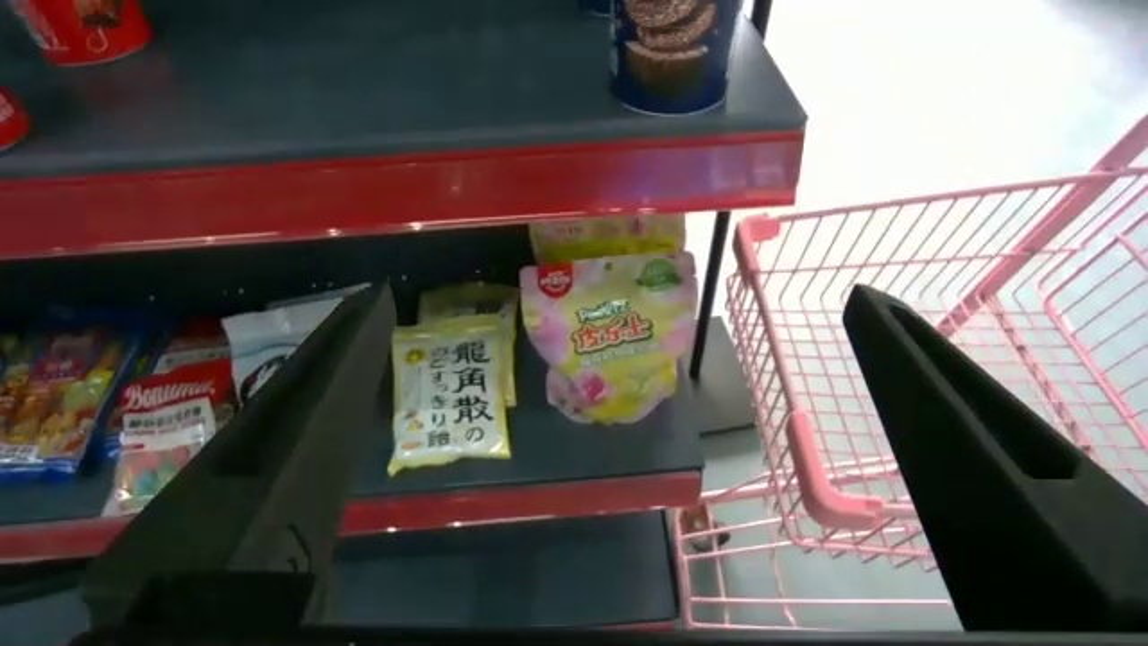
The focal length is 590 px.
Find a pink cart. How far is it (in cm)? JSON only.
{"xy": [1014, 261], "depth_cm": 66.4}
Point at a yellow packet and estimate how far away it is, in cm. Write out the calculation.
Location: (449, 427)
Endpoints: (394, 398), (500, 389)
Span in pixels = sqrt((500 - 394)**2 + (398 - 389)**2) = 106 px
True span ~ 12.2 cm
Depth = focal length * true span / span in pixels = 590 * 12.2 / 106 = 67.9 cm
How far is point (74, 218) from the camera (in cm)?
30.0
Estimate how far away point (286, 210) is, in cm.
30.3
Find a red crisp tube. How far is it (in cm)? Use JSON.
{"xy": [85, 33], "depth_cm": 36.5}
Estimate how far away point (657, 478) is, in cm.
64.6
